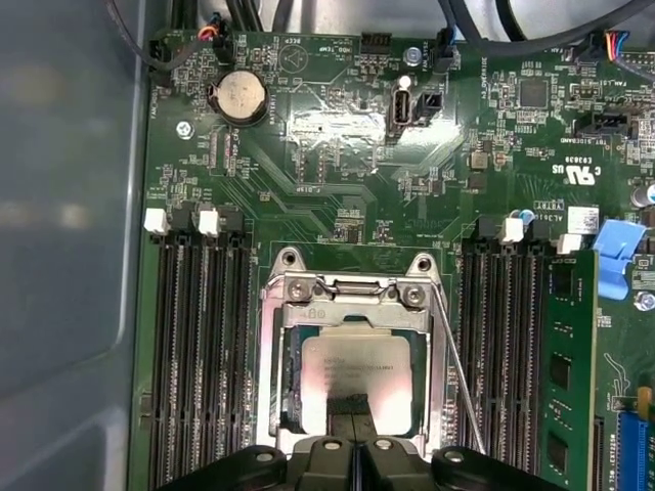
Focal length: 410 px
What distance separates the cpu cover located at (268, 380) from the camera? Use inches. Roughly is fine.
~6 in.
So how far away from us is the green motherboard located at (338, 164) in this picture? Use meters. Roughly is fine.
~0.17 m.
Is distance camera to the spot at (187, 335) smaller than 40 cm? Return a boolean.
True
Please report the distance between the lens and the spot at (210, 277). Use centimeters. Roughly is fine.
~17 cm.
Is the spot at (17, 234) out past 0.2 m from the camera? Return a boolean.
False
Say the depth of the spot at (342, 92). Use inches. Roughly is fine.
~7 in.
